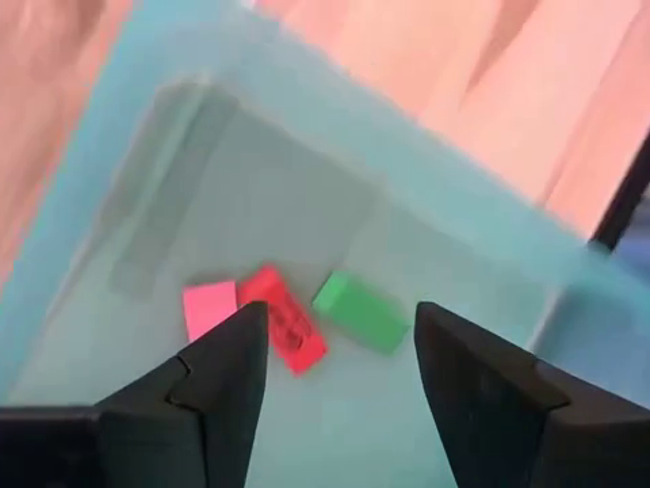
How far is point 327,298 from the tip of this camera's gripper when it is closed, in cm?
9.6

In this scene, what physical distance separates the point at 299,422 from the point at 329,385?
0.023 m

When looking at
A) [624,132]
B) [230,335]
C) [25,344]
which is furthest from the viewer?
[624,132]

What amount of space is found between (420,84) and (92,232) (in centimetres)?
15.8

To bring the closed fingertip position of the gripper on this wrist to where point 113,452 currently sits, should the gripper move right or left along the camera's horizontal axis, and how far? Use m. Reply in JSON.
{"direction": "left", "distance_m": 0.023}

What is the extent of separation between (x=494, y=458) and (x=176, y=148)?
15.3 centimetres

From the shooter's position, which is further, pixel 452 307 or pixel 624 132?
pixel 624 132

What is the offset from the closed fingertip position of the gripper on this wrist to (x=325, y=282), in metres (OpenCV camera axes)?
(-0.006, -0.002, 0.098)

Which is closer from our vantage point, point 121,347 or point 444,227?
point 121,347

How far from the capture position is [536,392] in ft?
0.211

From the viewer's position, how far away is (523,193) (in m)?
0.243

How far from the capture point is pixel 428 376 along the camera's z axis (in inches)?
3.79

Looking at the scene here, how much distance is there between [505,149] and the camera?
9.18 inches

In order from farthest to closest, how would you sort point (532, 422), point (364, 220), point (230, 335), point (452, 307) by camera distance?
point (452, 307) → point (364, 220) → point (230, 335) → point (532, 422)

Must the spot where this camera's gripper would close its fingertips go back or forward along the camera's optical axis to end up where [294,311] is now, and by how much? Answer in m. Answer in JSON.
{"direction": "forward", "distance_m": 0.088}

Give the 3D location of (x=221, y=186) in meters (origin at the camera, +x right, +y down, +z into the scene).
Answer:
(-0.044, -0.024, 0.183)

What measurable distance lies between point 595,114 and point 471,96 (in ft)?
0.282

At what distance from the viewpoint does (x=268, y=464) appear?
217 mm

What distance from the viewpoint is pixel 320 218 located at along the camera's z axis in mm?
202

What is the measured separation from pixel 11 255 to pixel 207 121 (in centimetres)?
9.0

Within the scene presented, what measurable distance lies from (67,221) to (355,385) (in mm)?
153

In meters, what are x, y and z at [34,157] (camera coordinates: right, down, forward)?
(-0.107, -0.032, 0.156)

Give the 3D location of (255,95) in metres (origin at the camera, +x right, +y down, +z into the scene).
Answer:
(-0.029, -0.061, 0.181)

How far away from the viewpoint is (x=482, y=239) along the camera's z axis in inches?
9.36

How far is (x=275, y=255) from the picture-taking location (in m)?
0.197

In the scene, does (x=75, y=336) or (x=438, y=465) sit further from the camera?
(x=438, y=465)

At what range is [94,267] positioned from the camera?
171 millimetres
